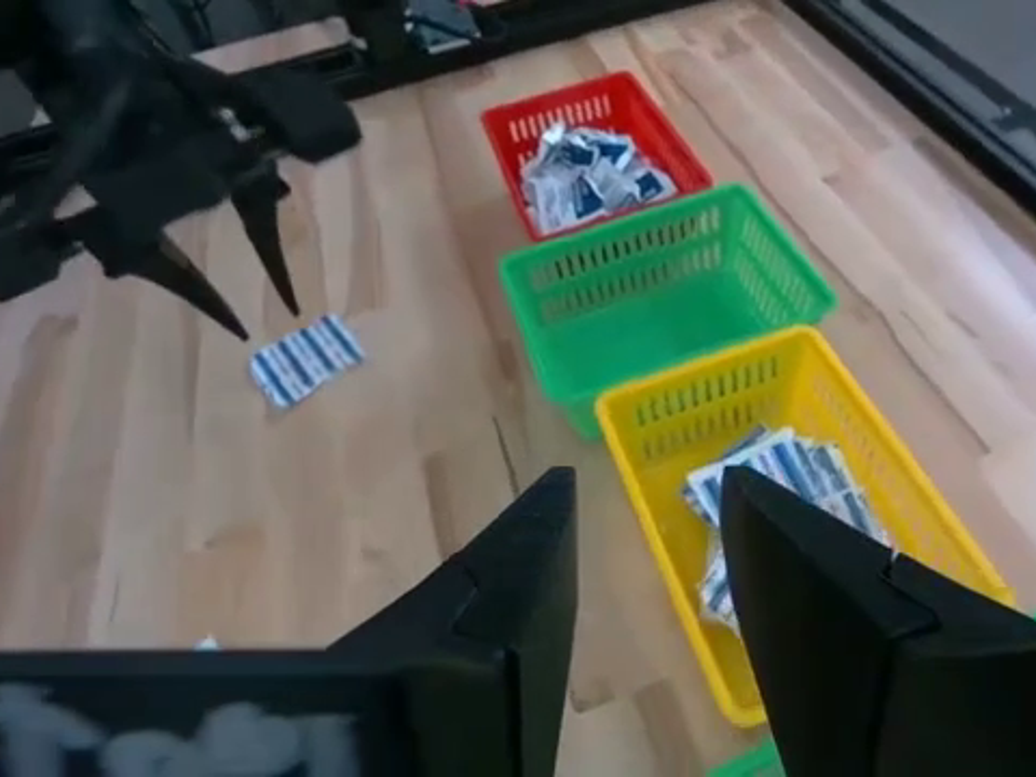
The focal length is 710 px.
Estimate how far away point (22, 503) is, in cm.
39.9
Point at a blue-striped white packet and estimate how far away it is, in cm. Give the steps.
Location: (316, 352)
Endpoints: (261, 387), (351, 331)
Span in the image = √((351 − 261)² + (387 − 331)²) = 106 px
Real span ≈ 6.4 cm
Depth = focal length × real span / span in the image = 710 × 6.4 / 106 = 42.9 cm
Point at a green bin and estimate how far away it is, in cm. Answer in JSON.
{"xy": [668, 283], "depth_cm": 43.7}
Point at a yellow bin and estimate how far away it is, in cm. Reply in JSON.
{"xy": [778, 380], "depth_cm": 35.2}
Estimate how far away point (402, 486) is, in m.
0.378
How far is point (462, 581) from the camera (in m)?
0.068
